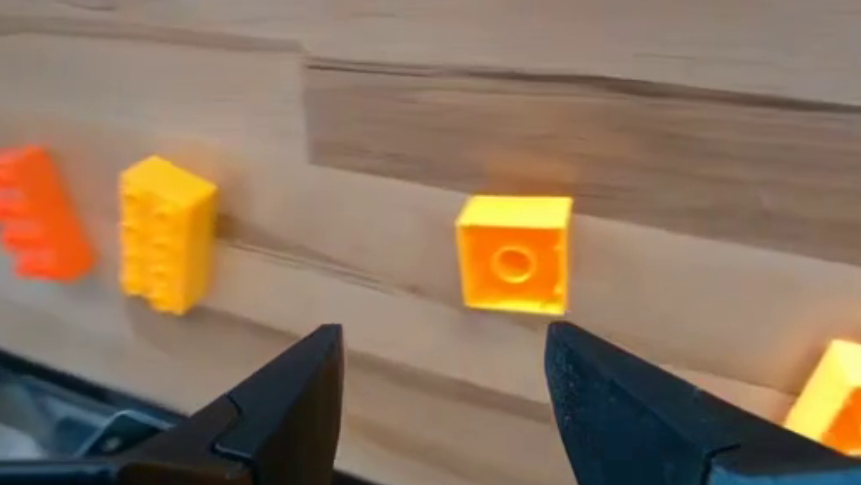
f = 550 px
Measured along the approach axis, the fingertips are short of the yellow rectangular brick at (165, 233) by 11.5 cm.
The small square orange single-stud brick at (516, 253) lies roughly 7.0 cm from the fingertips.
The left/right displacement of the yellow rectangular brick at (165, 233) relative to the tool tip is 10.6 cm to the left.
